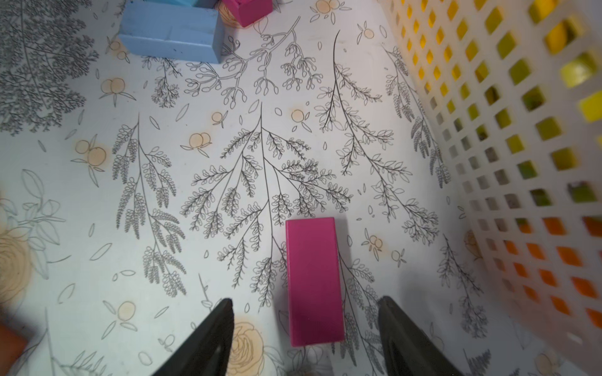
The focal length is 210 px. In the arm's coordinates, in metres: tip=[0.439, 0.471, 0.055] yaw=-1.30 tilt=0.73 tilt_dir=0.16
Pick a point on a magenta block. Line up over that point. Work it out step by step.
Magenta block: at (314, 283)
Where the gripper would land: (301, 299)
Error right in the picture ≈ 0.007 m
Error up in the picture ≈ 0.008 m
Picture right, in the arm's axes = (cos(yaw), sin(yaw)) = (cos(-1.30), sin(-1.30)) = (0.267, -0.964)
Picture up, in the arm's axes = (-sin(yaw), cos(yaw)) = (0.964, 0.267)
Move = error right × picture right + error up × picture up = 0.007 × (0.267, -0.964) + 0.008 × (0.964, 0.267) = (0.010, -0.005) m
Target = tip + move = (0.439, 0.471) + (0.010, -0.005) = (0.449, 0.466) m
Distance to move = √(0.010² + (-0.005)²) = 0.011 m
Lined up already (within 0.02 m)? 0.011 < 0.02, so yes
